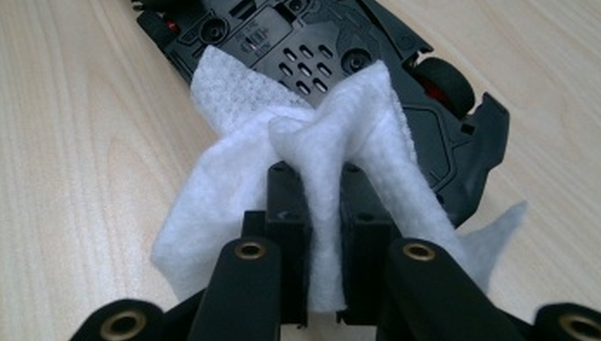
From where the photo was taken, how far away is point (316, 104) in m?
0.106

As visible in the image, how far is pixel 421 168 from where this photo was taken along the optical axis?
0.315 ft

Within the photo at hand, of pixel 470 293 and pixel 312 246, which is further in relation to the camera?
pixel 312 246

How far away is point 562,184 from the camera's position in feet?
0.504

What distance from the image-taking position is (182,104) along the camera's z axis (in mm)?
156

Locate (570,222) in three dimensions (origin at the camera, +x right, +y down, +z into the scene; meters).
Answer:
(0.099, 0.019, 0.146)

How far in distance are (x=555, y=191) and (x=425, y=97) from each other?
88 mm

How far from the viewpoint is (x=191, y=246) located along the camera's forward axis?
0.084 metres

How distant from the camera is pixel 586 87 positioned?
7.11 inches

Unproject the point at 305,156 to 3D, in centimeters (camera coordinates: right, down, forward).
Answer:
(0.1, -0.3, 8.6)

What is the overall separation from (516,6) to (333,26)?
5.38 inches

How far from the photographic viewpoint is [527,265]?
0.136 m

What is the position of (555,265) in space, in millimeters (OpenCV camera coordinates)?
(88, 33, 137)

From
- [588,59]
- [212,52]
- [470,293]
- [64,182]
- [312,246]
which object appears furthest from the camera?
[588,59]

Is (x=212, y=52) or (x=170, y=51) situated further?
(x=170, y=51)

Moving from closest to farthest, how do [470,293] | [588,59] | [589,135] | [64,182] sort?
1. [470,293]
2. [64,182]
3. [589,135]
4. [588,59]

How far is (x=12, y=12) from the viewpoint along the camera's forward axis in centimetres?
17.4

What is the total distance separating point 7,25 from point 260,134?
0.536ft

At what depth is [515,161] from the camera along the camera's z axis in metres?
0.157

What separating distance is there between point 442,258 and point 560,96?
15.1 centimetres

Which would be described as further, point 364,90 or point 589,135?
point 589,135

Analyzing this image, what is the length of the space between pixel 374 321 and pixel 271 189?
3.4cm
